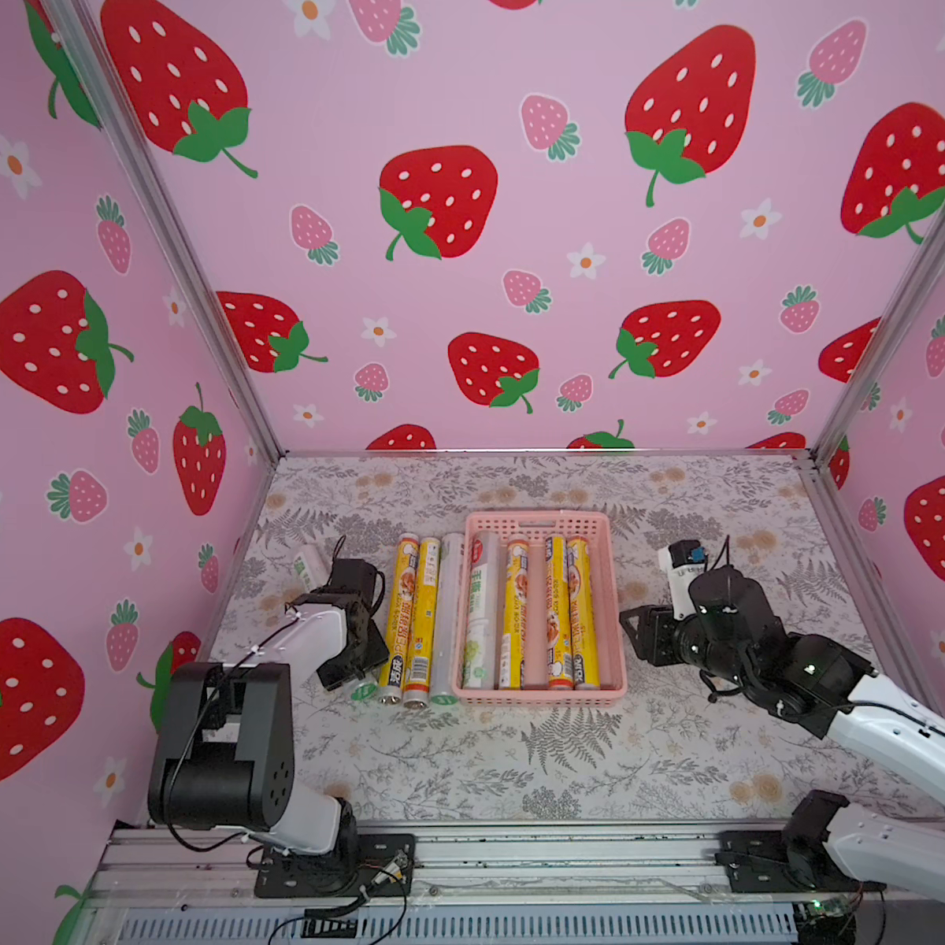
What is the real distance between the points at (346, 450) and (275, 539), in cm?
26.4
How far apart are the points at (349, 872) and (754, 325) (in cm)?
105.8
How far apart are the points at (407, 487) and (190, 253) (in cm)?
53.8
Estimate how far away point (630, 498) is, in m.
1.165
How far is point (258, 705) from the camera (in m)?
0.462
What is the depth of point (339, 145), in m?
0.827
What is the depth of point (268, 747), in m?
0.453
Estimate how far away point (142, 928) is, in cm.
71.5
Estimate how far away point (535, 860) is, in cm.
76.9
